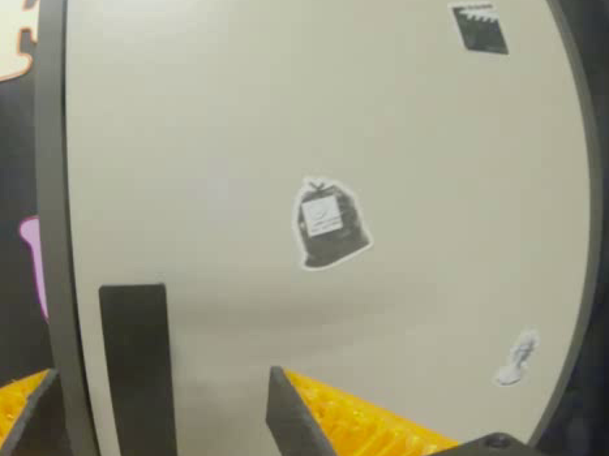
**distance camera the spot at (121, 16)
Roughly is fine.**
Its depth is about 19 cm.

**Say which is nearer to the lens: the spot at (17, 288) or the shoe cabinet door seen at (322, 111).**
I'd say the shoe cabinet door seen at (322, 111).

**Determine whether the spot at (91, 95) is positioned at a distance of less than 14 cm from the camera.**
no

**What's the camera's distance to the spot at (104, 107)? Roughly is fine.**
About 19 cm.

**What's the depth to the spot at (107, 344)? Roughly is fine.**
It's 20 cm away.

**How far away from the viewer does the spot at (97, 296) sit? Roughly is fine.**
Close to 20 cm.

